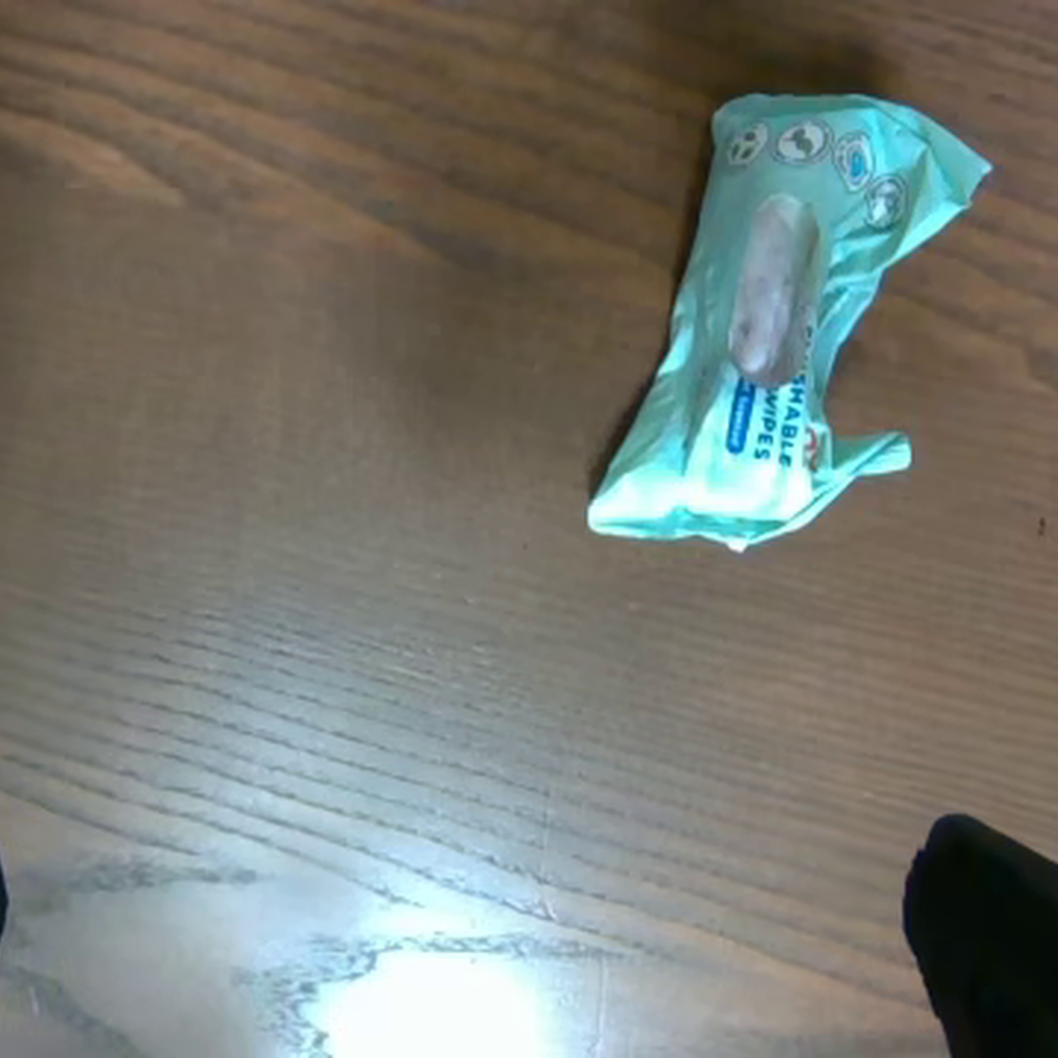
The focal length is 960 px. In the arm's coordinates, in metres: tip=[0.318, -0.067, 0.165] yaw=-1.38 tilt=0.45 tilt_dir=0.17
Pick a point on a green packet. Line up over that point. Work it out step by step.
Green packet: at (841, 177)
Spot straight below the gripper: (438, 645)
Offset right in the picture ≈ 0.095 m
Offset up in the picture ≈ 0.116 m
Picture right, in the arm's axes = (cos(yaw), sin(yaw)) = (cos(-1.38), sin(-1.38)) = (0.190, -0.982)
Picture up, in the arm's axes = (-sin(yaw), cos(yaw)) = (0.982, 0.190)
Move = offset right × picture right + offset up × picture up = 0.095 × (0.190, -0.982) + 0.116 × (0.982, 0.190) = (0.132, -0.071) m
Target = tip + move = (0.318, -0.067) + (0.132, -0.071) = (0.450, -0.138) m
Distance to move = √(0.132² + (-0.071)²) = 0.150 m
Lined up before the move (within 0.02 m)? 0.150 ≥ 0.02, so no
